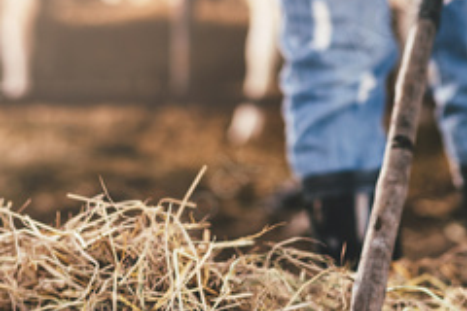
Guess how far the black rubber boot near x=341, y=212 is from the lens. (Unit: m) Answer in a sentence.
The range from the camera to the black rubber boot near x=341, y=212 is 2.027m.
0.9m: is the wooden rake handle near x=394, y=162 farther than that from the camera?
Yes.
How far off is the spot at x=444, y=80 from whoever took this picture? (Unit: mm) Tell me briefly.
The camera is separated from the spot at x=444, y=80 by 2200mm.
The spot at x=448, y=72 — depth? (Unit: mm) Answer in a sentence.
Relative to the camera, the spot at x=448, y=72 sits at a depth of 2190mm.
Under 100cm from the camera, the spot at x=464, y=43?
No.
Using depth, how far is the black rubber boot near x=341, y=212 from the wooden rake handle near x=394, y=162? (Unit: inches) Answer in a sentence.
Measured in 3D, the distance from the black rubber boot near x=341, y=212 to the wooden rake handle near x=394, y=162 is 10.1in.
